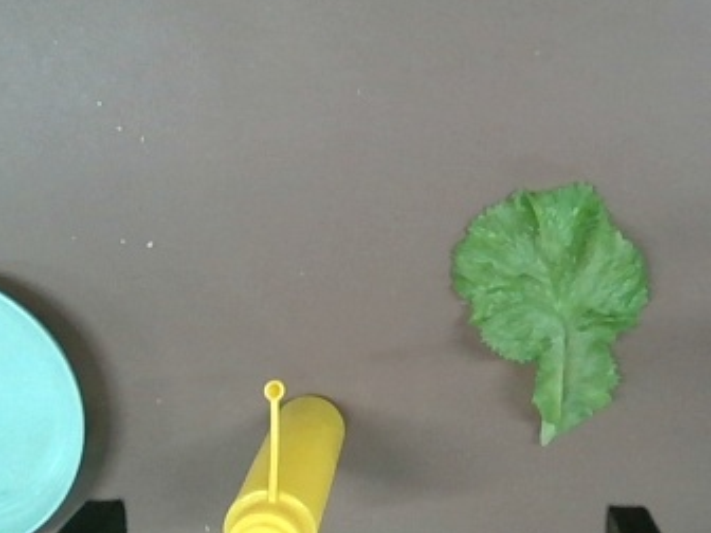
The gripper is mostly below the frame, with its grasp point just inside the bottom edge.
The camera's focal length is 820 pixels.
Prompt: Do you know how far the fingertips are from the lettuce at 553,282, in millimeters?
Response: 364 millimeters.

